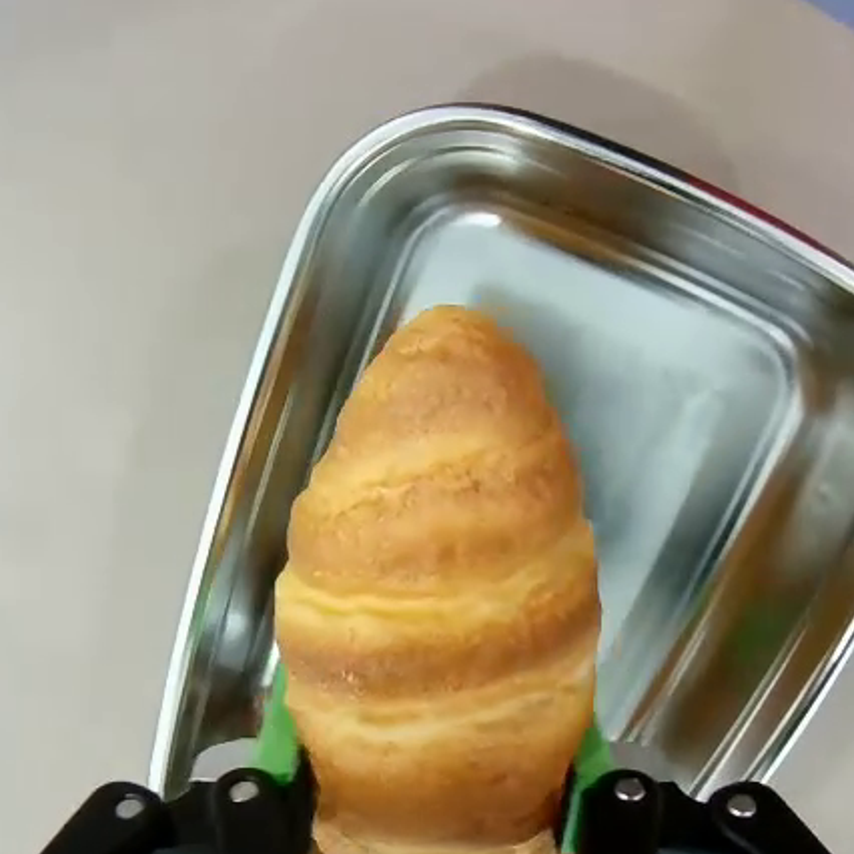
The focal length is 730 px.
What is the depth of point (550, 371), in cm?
17.2
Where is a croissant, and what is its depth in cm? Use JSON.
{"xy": [438, 622], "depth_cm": 10.2}
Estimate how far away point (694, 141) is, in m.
0.15
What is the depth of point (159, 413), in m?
0.19
